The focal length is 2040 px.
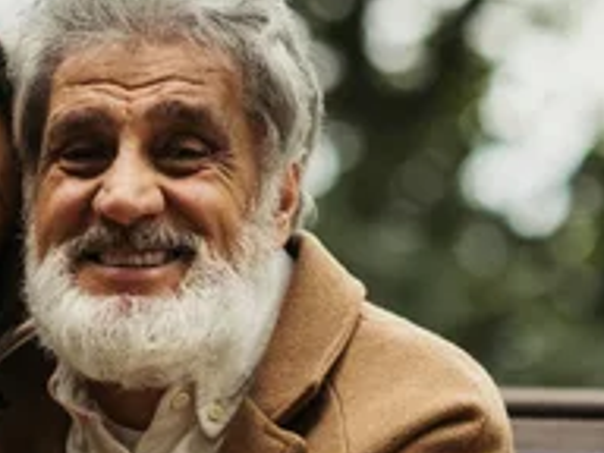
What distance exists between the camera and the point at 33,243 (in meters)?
3.03

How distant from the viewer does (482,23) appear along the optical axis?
12066 mm

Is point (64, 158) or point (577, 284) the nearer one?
point (64, 158)

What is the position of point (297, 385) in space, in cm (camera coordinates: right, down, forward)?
(-1, 24, 305)

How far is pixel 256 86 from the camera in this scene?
9.98 ft

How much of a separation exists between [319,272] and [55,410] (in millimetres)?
480

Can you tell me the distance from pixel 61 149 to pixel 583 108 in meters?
10.8

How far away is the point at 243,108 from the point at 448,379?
1.63 feet

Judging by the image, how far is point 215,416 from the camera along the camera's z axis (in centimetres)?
309

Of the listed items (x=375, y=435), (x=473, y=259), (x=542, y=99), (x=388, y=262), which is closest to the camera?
(x=375, y=435)

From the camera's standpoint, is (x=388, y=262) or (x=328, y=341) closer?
(x=328, y=341)

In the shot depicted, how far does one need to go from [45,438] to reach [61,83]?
1.94 ft

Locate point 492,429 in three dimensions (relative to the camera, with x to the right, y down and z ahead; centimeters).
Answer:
(27, 29, 295)

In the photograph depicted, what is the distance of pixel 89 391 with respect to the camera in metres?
3.17

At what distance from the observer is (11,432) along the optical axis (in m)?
3.29

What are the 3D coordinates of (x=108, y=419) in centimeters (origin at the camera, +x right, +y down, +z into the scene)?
(-30, 30, 317)

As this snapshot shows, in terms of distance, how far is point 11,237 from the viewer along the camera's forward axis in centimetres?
323

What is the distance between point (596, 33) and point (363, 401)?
11.0 meters

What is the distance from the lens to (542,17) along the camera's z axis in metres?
12.9

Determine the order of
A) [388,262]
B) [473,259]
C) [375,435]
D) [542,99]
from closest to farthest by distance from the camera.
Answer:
[375,435] → [388,262] → [473,259] → [542,99]

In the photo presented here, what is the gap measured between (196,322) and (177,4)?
1.56 feet

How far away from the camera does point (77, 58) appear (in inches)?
119

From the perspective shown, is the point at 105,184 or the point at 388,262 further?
the point at 388,262
